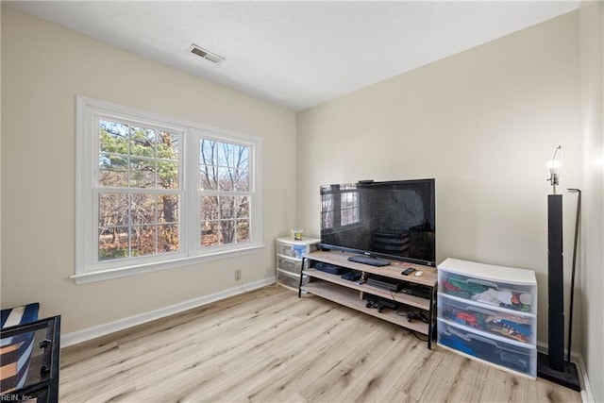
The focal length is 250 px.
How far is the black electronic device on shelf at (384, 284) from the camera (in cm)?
240.2
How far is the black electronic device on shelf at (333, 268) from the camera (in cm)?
285.6
